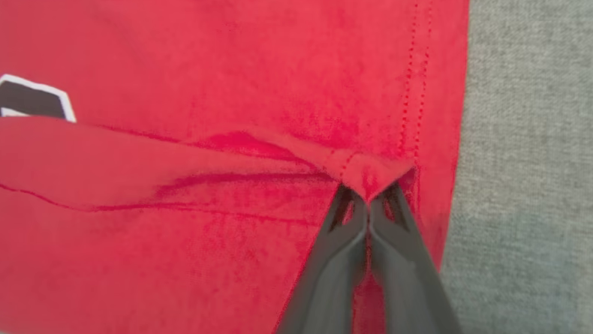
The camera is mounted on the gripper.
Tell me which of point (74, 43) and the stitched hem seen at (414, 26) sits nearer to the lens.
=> The stitched hem seen at (414, 26)
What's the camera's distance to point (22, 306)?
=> Approx. 15.0 cm
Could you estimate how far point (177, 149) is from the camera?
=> Approx. 13.3 cm
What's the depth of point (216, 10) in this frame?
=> Approx. 14.1 cm
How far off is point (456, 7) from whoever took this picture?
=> Approx. 11.4 cm
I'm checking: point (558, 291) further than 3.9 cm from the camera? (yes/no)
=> Yes
